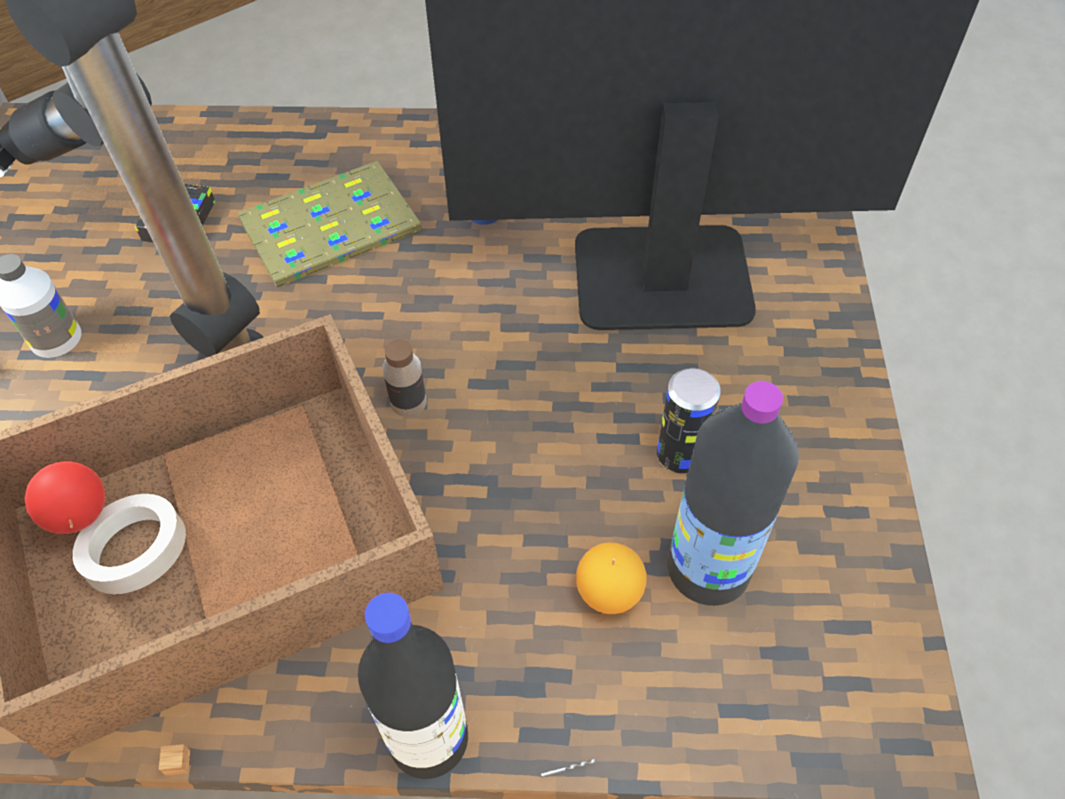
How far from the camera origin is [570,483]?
1.087 metres

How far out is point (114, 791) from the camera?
5.918 ft

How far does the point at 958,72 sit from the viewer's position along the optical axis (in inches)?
117.23

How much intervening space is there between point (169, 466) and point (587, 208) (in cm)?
55.6

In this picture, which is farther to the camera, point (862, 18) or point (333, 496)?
point (333, 496)

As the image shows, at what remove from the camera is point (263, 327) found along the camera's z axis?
121.9cm

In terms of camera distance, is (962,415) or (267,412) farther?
(962,415)

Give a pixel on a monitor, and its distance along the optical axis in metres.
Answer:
(682, 128), 1.023 metres

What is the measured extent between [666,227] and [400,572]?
504 mm

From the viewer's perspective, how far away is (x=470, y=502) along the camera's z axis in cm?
107.4

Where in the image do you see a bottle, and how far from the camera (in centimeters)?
(36, 308), 113.0 centimeters

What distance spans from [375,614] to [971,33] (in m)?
3.120

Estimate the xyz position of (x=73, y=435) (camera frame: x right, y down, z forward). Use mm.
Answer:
(-481, 38, 1025)

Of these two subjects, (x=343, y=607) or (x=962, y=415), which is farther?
(x=962, y=415)

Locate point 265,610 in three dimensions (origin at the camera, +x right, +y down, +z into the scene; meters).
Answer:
(-0.242, 0.191, 0.886)

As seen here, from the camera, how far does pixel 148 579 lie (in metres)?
0.981

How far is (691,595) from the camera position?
0.998 meters

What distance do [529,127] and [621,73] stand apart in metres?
0.116

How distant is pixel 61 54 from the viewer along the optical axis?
0.780m
